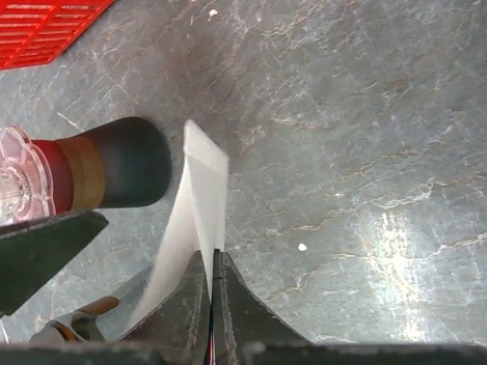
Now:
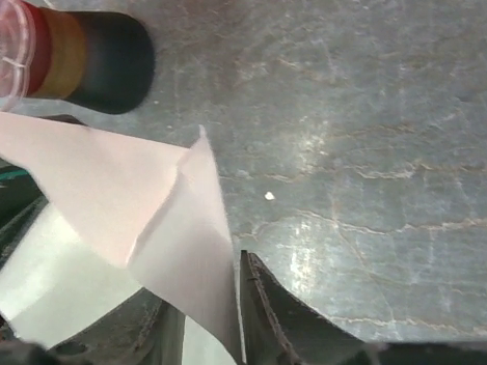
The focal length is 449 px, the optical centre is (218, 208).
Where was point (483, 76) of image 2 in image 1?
[467, 81]
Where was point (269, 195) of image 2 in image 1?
[302, 246]
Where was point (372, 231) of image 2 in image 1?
[409, 259]
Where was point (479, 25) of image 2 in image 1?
[445, 35]
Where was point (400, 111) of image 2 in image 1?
[398, 136]
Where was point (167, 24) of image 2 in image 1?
[170, 114]
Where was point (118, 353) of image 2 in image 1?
on the gripper
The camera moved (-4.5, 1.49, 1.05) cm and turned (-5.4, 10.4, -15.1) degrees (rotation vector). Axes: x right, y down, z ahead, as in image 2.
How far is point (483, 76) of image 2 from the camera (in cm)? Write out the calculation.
Same point in image 1: (467, 81)
Lens distortion: small
With the camera's turn undone = (467, 81) rotated by (5.4, -10.4, 15.1) degrees = (402, 103)
Shift in x = 402 - 483 = -81 px
Pixels from centre = 402 - 218 = 184 px
Depth = (focal length · move right - pixels from centre · move ahead) / shift = (449 · (-4.5) - 184 · 1.05) / (-81) = (-2020.5 - 193.2) / (-81) = -2213.7 / (-81) = 27.3 cm
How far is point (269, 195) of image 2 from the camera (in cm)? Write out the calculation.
Same point in image 1: (302, 246)
Lens distortion: small
With the camera's turn undone = (302, 246) rotated by (5.4, -10.4, 15.1) degrees = (213, 213)
Shift in x = 213 - 269 = -56 px
Pixels from centre = 213 - 218 = -5 px
Depth = (focal length · move right - pixels from centre · move ahead) / shift = (449 · (-4.5) - (-5) · 1.05) / (-56) = (-2020.5 - (-5.25)) / (-56) = -2015.25 / (-56) = 36.0 cm
